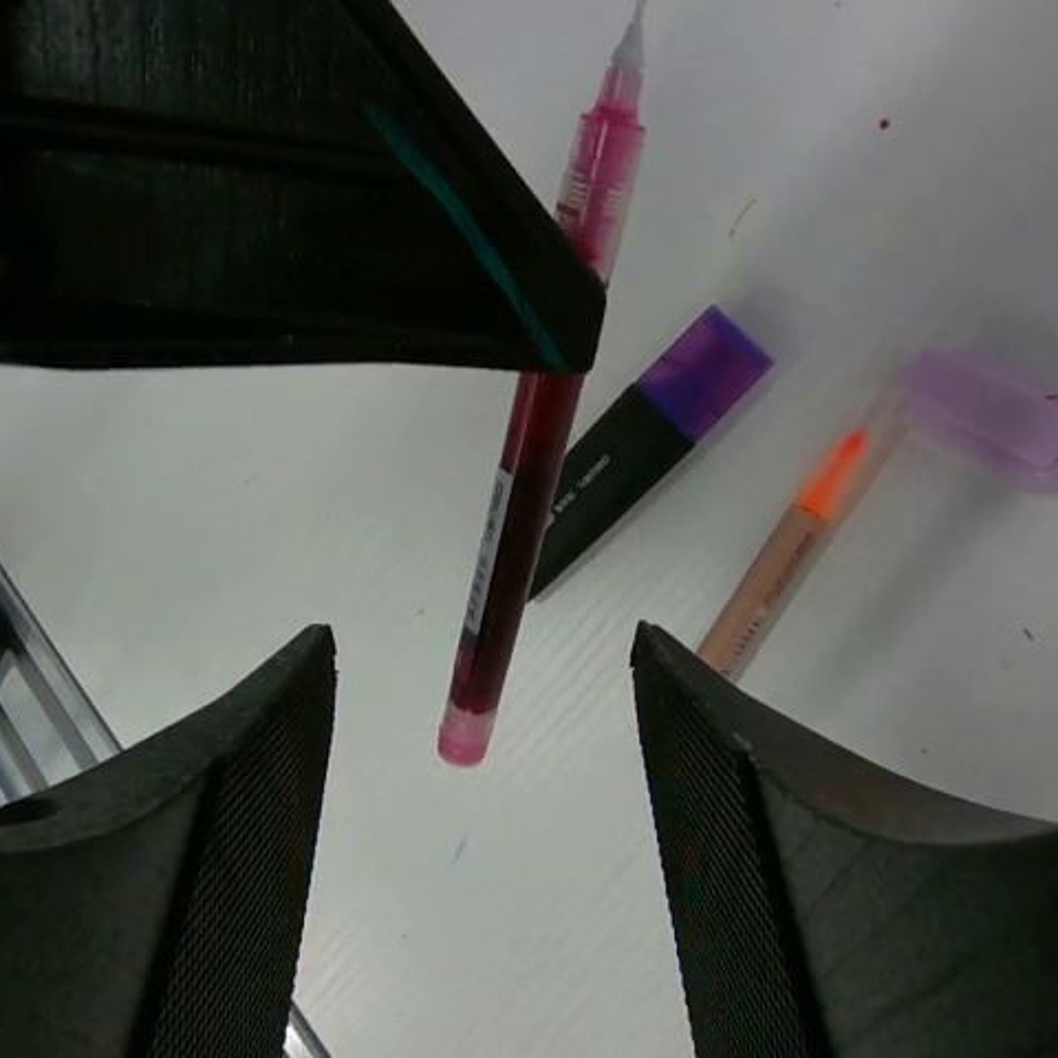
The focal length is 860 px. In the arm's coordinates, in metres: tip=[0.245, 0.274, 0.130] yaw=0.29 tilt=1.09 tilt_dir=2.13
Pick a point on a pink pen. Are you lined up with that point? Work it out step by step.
Pink pen: at (609, 144)
Spot straight below the gripper: (482, 651)
Gap right in the picture ≈ 0.038 m
Gap up in the picture ≈ 0.064 m
Picture right, in the arm's axes = (cos(yaw), sin(yaw)) = (cos(0.29), sin(0.29)) = (0.958, 0.286)
Picture up, in the arm's axes = (-sin(yaw), cos(yaw)) = (-0.286, 0.958)
Move = gap right · picture right + gap up · picture up = 0.038 · (0.958, 0.286) + 0.064 · (-0.286, 0.958) = (0.018, 0.072) m
Target = tip + move = (0.245, 0.274) + (0.018, 0.072) = (0.263, 0.346) m
Length of the move = √(0.018² + 0.072²) = 0.074 m
Lined up (within 0.02 m)? 0.074 ≥ 0.02, so no
